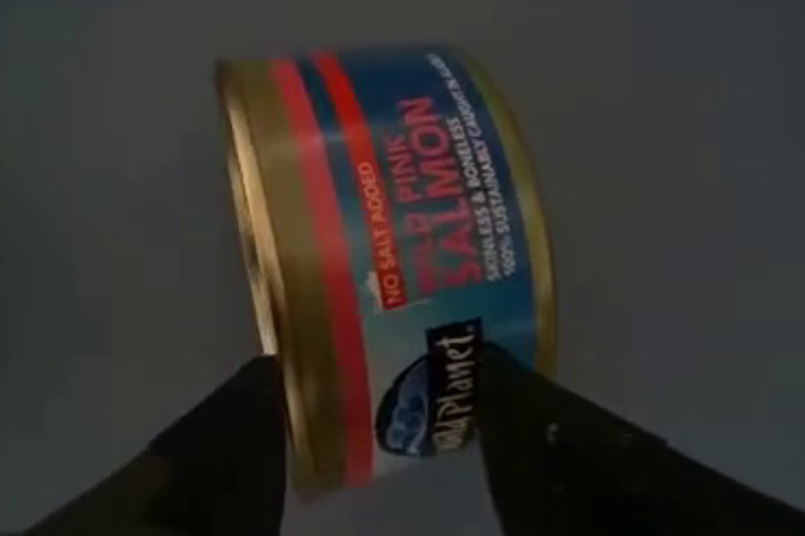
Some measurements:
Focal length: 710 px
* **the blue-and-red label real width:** 1.2 inches
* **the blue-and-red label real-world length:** 2.6 inches
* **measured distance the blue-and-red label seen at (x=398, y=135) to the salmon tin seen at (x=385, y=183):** 0.3 inches
